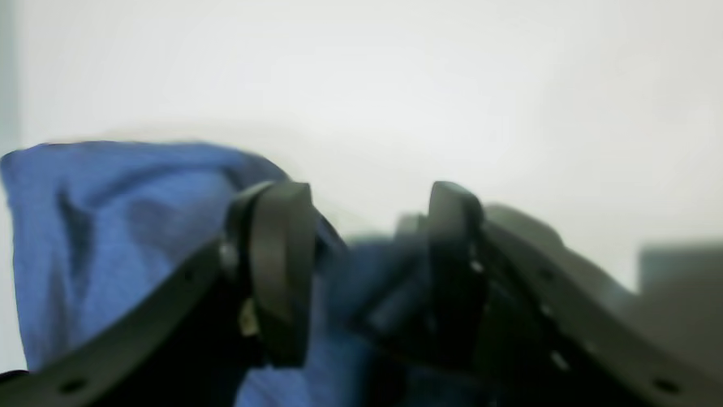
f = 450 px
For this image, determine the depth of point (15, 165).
Roughly 41.1 centimeters.

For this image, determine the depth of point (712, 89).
Roughly 10.4 centimeters.

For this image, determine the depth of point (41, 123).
Roughly 38.6 centimeters.

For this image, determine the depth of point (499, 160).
Roughly 13.9 centimeters.

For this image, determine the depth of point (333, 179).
Roughly 18.3 centimeters.

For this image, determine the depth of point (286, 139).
Roughly 20.1 centimeters.

